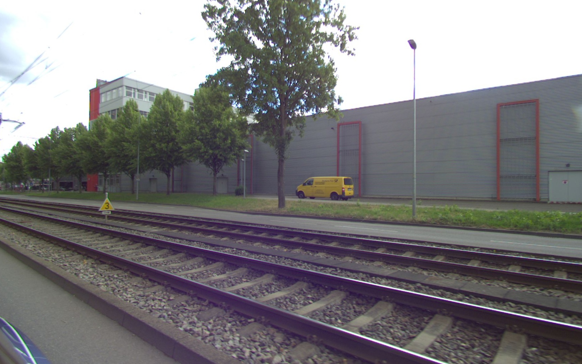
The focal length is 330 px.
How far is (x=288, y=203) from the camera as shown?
81.2 feet

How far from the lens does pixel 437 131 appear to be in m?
29.8

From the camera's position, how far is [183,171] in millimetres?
52023

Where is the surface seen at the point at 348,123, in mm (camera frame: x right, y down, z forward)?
(6081, -5989, 35084)

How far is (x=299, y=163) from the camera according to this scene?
3872 cm

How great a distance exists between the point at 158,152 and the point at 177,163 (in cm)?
249

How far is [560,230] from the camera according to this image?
39.6 ft

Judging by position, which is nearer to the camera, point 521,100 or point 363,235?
point 363,235

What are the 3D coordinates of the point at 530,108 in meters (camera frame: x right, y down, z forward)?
(18.37, -5.46, 25.74)

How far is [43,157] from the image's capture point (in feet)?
209

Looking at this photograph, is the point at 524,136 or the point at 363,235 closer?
the point at 363,235

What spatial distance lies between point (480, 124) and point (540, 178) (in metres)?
5.88

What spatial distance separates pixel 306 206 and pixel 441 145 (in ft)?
48.2

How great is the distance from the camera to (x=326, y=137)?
120 ft

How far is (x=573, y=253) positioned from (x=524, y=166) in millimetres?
21142

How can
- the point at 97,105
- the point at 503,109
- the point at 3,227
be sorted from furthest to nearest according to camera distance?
the point at 97,105 > the point at 503,109 > the point at 3,227

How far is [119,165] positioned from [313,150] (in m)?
28.1

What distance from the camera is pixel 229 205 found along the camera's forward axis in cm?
2660

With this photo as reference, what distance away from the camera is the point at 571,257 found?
24.8 ft

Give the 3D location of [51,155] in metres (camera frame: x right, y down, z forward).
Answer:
(-41.43, -4.53, 57.14)

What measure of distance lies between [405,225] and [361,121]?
20677 millimetres

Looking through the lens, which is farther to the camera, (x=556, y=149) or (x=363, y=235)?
(x=556, y=149)

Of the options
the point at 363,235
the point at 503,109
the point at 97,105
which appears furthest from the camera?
the point at 97,105
